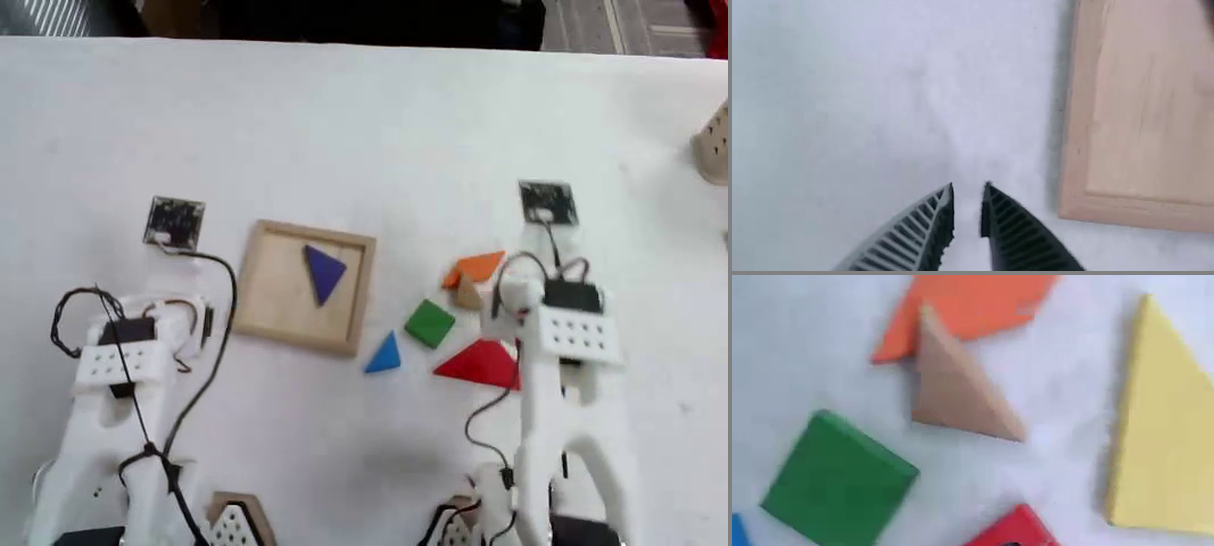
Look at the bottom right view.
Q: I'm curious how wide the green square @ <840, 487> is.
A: 3.4 cm.
